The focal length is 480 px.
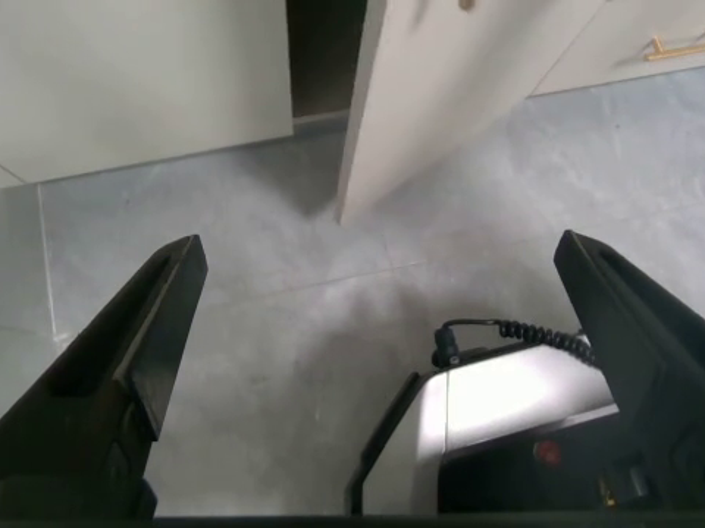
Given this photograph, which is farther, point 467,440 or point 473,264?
point 473,264

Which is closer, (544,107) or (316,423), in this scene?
(316,423)

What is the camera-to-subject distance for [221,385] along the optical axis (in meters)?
0.753

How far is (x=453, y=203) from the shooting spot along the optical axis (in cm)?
86.2

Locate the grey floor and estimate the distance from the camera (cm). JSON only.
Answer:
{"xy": [319, 294], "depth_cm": 80.2}

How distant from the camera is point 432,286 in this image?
82.2 cm

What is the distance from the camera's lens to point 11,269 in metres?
0.662

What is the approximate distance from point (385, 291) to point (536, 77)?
1.295 feet

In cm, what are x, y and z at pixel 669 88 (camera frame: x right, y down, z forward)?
(61.8, -34.3, 94.0)

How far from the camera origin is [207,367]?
2.486 ft

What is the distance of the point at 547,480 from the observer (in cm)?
53.5

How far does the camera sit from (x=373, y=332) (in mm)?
794

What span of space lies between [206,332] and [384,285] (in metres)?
0.301

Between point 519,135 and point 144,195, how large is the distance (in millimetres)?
676

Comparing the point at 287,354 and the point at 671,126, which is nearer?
the point at 287,354

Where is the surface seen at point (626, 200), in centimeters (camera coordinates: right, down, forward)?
(50.7, -11.8, 89.2)

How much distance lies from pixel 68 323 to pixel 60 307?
0.095 feet

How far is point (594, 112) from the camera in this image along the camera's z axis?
919mm
